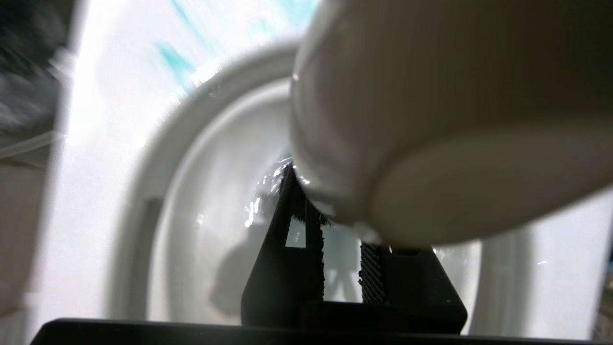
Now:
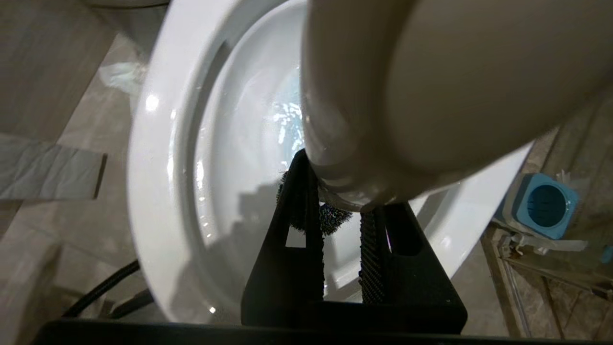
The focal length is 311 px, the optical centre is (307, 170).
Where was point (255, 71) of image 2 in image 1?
[206, 204]
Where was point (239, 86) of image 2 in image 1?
[189, 231]
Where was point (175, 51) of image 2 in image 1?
[65, 263]
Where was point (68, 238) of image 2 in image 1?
out of view
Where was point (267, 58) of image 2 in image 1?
[218, 183]
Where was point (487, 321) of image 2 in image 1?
out of view
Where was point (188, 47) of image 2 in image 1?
[84, 251]
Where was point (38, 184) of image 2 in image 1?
out of view
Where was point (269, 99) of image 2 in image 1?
[235, 225]
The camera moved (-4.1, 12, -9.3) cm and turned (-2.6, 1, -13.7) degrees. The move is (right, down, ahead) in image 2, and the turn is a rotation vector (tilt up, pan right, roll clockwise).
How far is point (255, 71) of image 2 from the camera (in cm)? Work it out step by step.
Match in image 1: (206, 204)
Lens distortion: small
Corrected for the turn = (206, 204) rotated by (2.6, -1, 13.7) degrees = (197, 164)
Disparity in y = 164 - 71 = 93 px
Pixels from centre = 164 - 170 = -6 px
Depth = (focal length · move down - pixels from centre · move ahead) / disparity = (311 · 12 - (-6) · (-9.3)) / 93 = (3732 - 55.8) / 93 = 3676.2 / 93 = 39.5 cm
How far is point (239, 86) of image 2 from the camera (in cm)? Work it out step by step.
Match in image 1: (189, 231)
Lens distortion: small
Corrected for the turn = (189, 231) rotated by (2.6, -1, 13.7) degrees = (174, 187)
Disparity in y = 187 - 86 = 101 px
Pixels from centre = 187 - 170 = 17 px
Depth = (focal length · move down - pixels from centre · move ahead) / disparity = (311 · 12 - 17 · (-9.3)) / 101 = (3732 - (-158.1)) / 101 = 3890.1 / 101 = 38.5 cm
